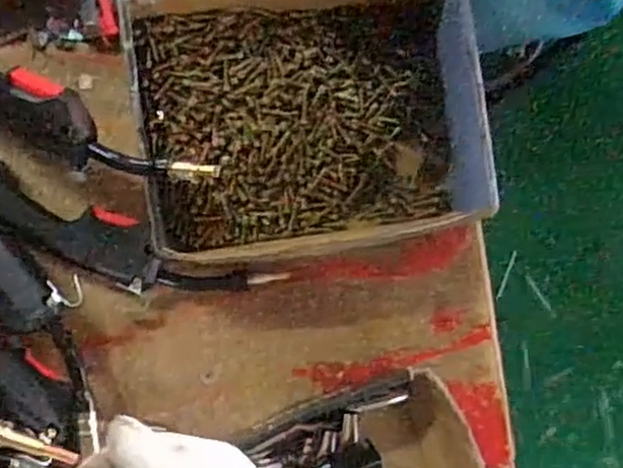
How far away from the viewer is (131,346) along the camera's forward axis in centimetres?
54.3

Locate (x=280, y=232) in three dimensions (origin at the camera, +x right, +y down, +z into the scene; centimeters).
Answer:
(-2.4, 0.0, 55.6)

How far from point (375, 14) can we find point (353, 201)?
0.477 ft

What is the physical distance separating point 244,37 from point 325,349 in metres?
0.251

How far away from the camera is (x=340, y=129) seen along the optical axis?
1.863 ft

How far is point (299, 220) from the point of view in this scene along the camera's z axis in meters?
0.558

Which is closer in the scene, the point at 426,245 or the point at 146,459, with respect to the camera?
the point at 146,459

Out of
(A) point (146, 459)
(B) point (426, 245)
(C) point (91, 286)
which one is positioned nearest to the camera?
(A) point (146, 459)

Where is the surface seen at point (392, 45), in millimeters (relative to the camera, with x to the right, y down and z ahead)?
(63, -148, 581)

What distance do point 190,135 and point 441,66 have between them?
0.677 ft

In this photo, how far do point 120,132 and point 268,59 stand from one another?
0.415 feet

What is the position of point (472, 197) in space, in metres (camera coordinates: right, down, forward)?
(0.116, -0.026, 0.533)

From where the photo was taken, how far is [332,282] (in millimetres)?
579

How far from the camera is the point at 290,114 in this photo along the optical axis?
559mm

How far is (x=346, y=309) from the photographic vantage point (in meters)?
0.580

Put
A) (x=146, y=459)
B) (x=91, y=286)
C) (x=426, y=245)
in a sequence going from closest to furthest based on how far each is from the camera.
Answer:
(x=146, y=459), (x=91, y=286), (x=426, y=245)

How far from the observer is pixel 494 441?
591mm

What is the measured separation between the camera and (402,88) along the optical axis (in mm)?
582

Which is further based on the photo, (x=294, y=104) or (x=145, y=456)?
(x=294, y=104)

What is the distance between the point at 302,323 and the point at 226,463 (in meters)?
0.242

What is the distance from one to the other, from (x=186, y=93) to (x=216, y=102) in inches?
0.94

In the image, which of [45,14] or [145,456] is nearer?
[145,456]

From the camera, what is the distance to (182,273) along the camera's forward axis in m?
0.545
